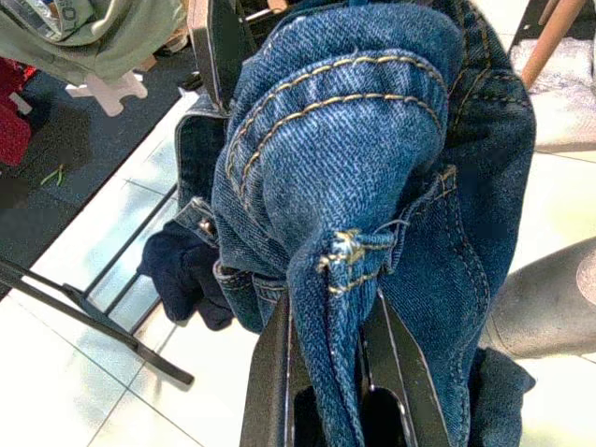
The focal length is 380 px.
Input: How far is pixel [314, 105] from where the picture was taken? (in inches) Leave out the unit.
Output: 2.9
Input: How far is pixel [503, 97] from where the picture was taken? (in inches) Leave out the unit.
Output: 5.3
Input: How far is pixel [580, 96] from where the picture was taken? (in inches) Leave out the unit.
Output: 44.1
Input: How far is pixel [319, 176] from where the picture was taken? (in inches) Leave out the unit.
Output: 2.8
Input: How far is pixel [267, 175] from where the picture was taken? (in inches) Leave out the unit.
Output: 3.2
